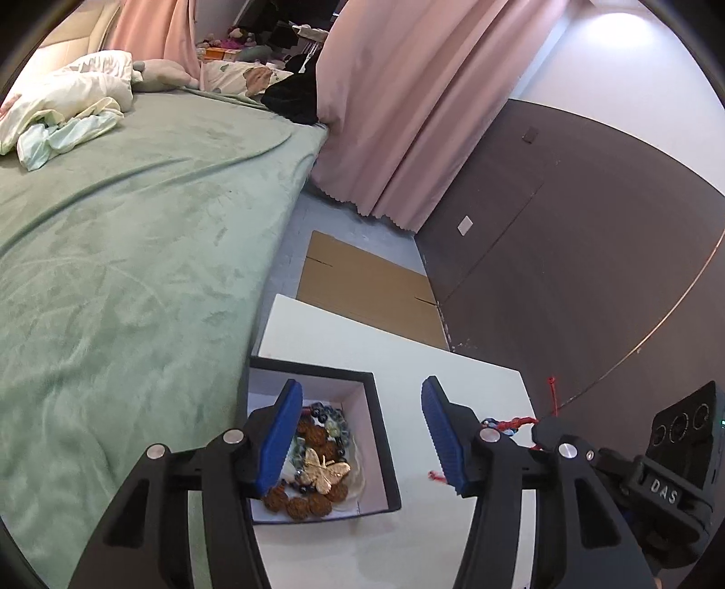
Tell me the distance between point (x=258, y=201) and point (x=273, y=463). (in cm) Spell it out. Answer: forty-eight centimetres
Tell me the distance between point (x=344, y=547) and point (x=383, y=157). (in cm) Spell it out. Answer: one hundred sixty centimetres
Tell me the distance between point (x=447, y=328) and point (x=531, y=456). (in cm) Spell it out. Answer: one hundred twenty-four centimetres
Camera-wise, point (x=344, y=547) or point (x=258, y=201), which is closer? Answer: point (x=344, y=547)
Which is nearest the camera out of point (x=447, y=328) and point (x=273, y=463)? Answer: point (x=273, y=463)
